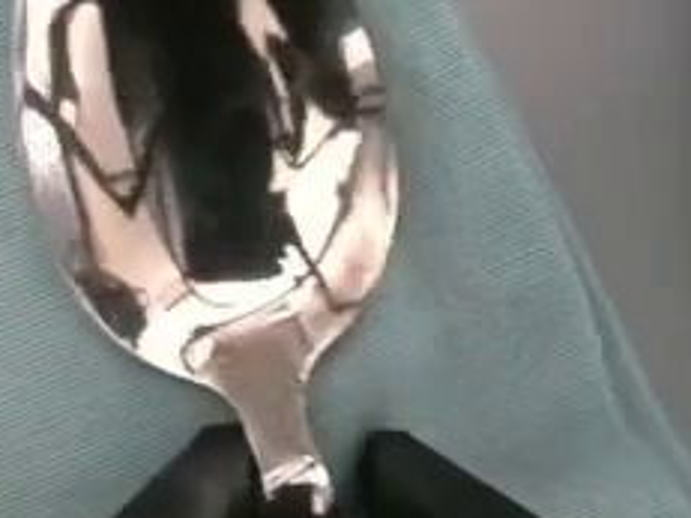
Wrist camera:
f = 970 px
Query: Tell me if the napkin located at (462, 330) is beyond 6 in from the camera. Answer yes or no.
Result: No
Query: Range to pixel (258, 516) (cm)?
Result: 9.8 cm
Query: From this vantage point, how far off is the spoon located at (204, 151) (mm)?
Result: 99 mm
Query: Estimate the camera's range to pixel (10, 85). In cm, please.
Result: 10.1 cm
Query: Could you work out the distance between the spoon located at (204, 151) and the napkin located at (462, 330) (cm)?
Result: 3.5 cm
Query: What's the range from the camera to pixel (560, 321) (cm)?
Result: 11.2 cm
